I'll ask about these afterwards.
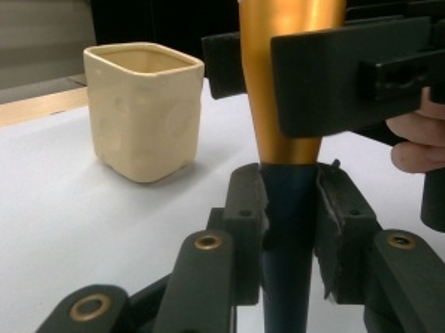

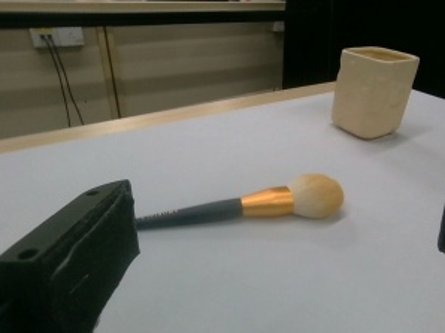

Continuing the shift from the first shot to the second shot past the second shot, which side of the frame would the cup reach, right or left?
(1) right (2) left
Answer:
1
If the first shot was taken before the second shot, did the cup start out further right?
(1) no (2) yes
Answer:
1
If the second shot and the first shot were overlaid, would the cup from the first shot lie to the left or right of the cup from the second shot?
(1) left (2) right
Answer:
1
